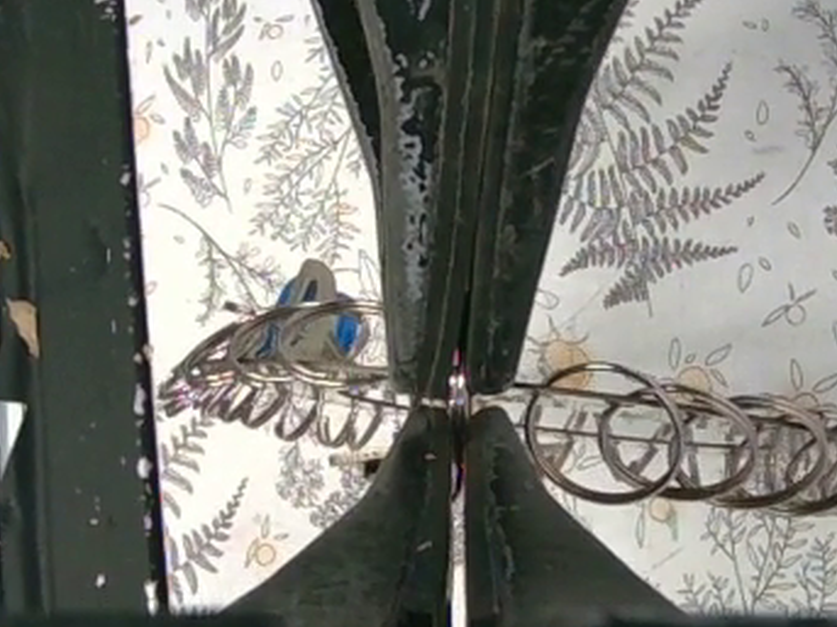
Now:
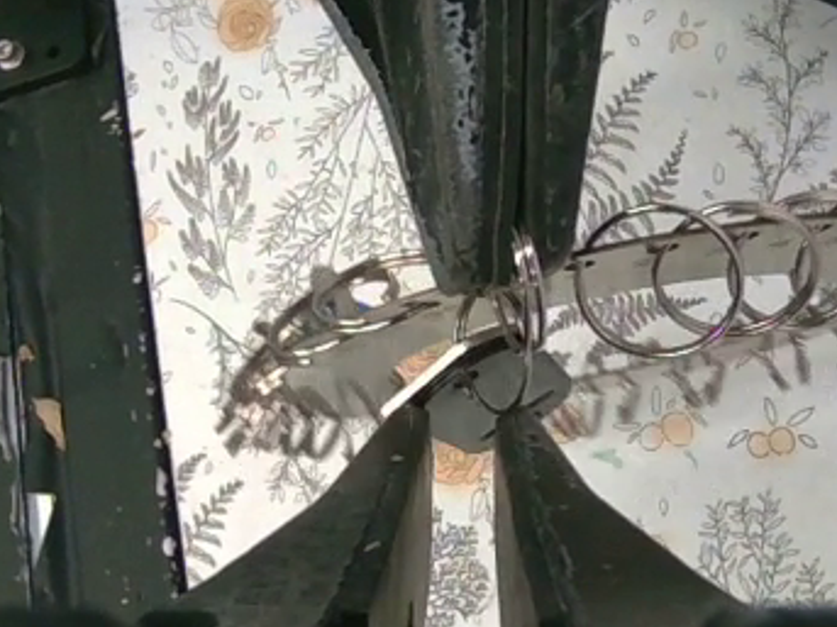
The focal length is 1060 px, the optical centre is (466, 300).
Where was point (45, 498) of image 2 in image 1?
[14, 407]
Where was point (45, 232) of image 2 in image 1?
[27, 121]
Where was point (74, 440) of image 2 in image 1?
[49, 348]
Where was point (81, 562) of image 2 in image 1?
[51, 478]
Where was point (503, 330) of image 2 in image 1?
moved
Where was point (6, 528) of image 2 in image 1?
out of view
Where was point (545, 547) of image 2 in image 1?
on the gripper
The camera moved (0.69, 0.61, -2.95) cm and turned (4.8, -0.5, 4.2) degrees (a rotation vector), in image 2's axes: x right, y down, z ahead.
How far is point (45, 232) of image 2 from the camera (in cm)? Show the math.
In image 1: (27, 121)
Lens distortion: small
Corrected for the turn = (27, 121) rotated by (-4.8, 0.5, -4.2) degrees = (33, 243)
Shift in x = 33 - 45 = -12 px
Pixels from centre = 33 - 466 = -433 px
Depth = (focal length * move right - pixels from centre * move ahead) / shift = (1060 * 0.69 - (-433) * (-2.95)) / (-12) = (731.4 - 1277.35) / (-12) = -545.95 / (-12) = 45.5 cm
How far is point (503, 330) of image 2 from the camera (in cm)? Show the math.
In image 1: it moved, so can't triangulate
Estimated depth ≈ 13.5 cm
